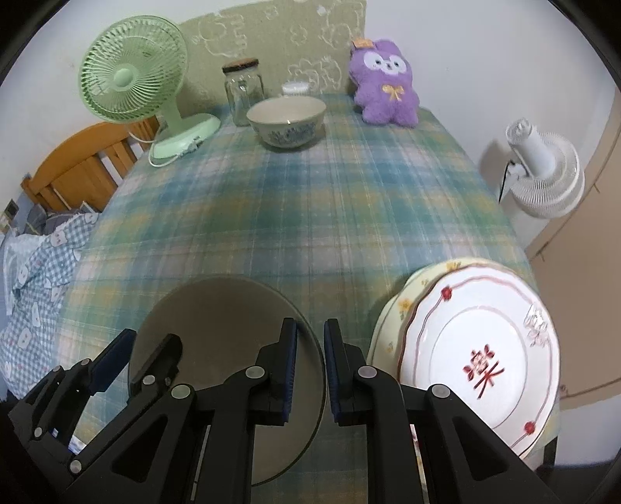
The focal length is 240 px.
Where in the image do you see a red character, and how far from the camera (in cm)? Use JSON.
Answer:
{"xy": [477, 360], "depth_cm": 15.4}

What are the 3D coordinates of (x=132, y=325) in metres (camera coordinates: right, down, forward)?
(-0.203, 0.069, 0.214)

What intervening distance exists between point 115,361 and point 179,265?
16.3 centimetres

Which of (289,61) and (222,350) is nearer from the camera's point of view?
(222,350)

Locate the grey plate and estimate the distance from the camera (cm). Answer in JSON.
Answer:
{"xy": [217, 321], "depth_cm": 14.6}

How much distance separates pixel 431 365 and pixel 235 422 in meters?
0.156

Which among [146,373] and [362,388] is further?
[146,373]

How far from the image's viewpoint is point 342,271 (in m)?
0.236

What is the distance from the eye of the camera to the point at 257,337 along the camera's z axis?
0.140m

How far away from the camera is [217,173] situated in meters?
0.337

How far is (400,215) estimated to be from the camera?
27.1 centimetres

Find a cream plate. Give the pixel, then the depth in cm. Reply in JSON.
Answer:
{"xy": [392, 310], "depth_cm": 17.2}

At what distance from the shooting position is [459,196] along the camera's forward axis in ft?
0.945

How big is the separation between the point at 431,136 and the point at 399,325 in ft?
1.349

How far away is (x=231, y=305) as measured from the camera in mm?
142

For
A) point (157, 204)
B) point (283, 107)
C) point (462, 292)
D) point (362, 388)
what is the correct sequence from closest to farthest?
point (362, 388), point (462, 292), point (157, 204), point (283, 107)

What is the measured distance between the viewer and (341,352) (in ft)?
0.299

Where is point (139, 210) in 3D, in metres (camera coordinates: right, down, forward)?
(-0.277, -0.090, 0.313)

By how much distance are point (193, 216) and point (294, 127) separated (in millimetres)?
183

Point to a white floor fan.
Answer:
(543,174)

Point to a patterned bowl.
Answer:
(287,120)

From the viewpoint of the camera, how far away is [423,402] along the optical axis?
0.217ft
